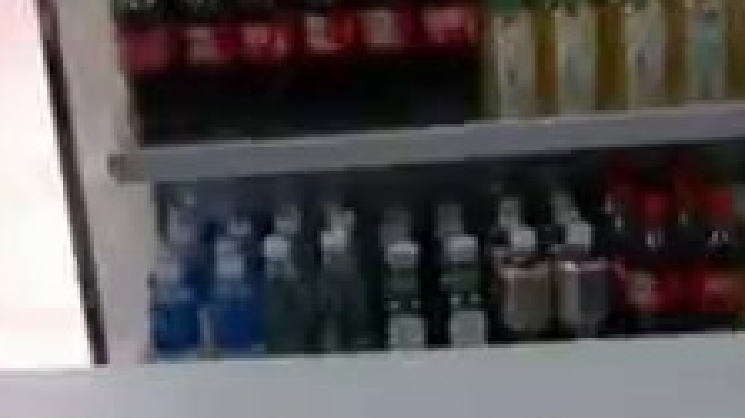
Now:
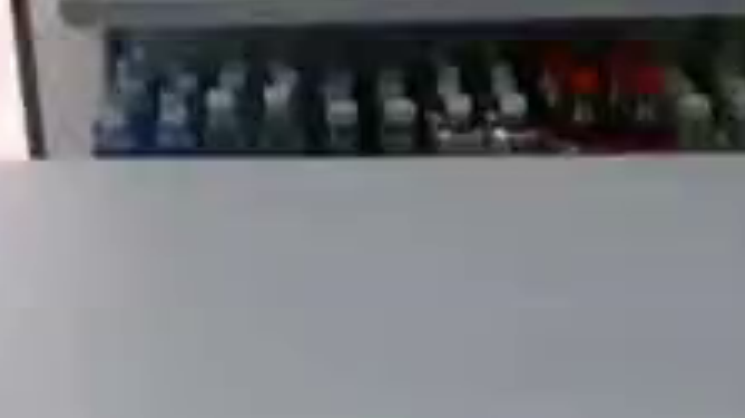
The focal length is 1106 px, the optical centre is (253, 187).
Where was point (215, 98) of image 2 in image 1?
[271, 245]
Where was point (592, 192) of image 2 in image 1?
[718, 382]
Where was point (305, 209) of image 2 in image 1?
[406, 417]
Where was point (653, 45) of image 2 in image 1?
[721, 165]
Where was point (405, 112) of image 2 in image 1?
[467, 249]
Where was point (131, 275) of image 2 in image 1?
out of view
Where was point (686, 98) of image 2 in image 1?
out of view
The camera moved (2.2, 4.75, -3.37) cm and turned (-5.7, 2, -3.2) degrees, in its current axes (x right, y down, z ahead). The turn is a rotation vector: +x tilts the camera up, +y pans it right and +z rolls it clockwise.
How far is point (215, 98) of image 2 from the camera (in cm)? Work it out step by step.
Same point in image 1: (271, 245)
Lens distortion: small
Without the rotation = (271, 245) rotated by (5.7, -2, 3.2) degrees = (232, 135)
Disparity in y = 135 - 98 = 37 px
Pixels from centre = 135 - 187 = -52 px
Depth = (focal length · move down - pixels from centre · move ahead) / disparity = (1106 · 4.75 - (-52) · (-3.37)) / 37 = (5253.5 - 175.24) / 37 = 5078.26 / 37 = 137.3 cm
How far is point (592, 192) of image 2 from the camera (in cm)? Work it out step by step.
Same point in image 1: (718, 382)
Lens distortion: small
Without the rotation = (718, 382) rotated by (5.7, -2, 3.2) degrees = (659, 292)
Disparity in y = 292 - 192 = 100 px
Pixels from centre = 292 - 187 = 105 px
Depth = (focal length · move down - pixels from centre · move ahead) / disparity = (1106 · 4.75 - 105 · (-3.37)) / 100 = (5253.5 - (-353.85)) / 100 = 5607.35 / 100 = 56.1 cm
